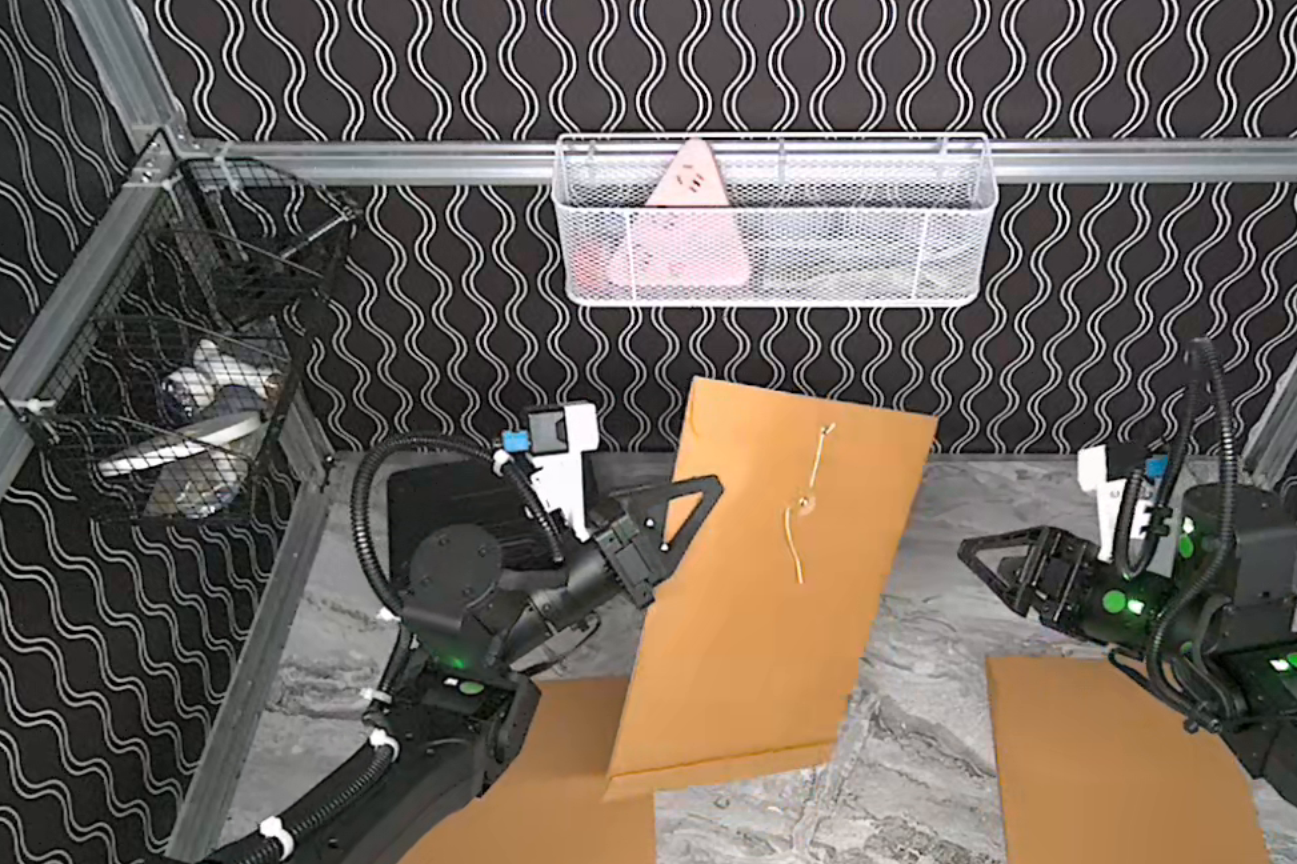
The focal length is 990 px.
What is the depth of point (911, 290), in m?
0.924
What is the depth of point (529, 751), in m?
0.671
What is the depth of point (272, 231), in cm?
102.4
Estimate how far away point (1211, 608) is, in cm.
60.5
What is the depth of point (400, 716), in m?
0.613
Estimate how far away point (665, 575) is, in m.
0.695
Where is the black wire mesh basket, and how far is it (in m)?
(163, 386), 0.856 m
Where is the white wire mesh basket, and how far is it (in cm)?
(920, 226), 87.2 cm
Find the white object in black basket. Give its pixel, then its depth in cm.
(215, 404), 88.2 cm
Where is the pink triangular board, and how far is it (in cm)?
(685, 236), 87.9 cm
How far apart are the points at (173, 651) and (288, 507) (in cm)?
30.5
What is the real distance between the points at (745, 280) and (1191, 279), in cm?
50.9
